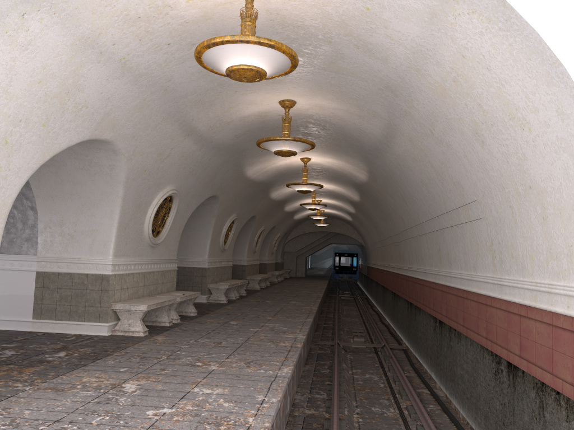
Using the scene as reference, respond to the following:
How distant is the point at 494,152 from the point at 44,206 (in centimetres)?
684

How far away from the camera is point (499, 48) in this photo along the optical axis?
3929 mm

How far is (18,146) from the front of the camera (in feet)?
17.2

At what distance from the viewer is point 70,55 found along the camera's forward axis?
497cm

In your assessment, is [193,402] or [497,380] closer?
[193,402]

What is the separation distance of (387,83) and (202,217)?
851cm

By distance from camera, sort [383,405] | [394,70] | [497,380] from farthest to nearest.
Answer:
[383,405] > [497,380] > [394,70]

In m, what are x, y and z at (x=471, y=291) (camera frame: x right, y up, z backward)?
(2.63, -1.09, -7.10)

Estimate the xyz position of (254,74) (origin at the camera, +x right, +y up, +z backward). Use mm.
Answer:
(-312, 1335, -4727)

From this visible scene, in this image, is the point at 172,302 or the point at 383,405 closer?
the point at 383,405

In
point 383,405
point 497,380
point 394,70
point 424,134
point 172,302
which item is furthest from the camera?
point 172,302

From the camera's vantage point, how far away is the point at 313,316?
1156cm

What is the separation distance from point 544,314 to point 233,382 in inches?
126

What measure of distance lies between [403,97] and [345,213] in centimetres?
1971

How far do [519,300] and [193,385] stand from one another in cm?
352

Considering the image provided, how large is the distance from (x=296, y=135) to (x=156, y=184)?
3387 mm

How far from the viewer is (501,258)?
229 inches

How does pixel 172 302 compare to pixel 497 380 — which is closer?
pixel 497 380

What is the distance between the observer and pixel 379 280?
2273 cm

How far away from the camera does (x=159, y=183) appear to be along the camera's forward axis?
357 inches

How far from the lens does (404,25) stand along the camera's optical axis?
4.74m

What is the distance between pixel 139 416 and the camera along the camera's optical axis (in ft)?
13.6

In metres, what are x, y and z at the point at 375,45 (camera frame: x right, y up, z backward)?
(0.98, 1.88, -5.50)
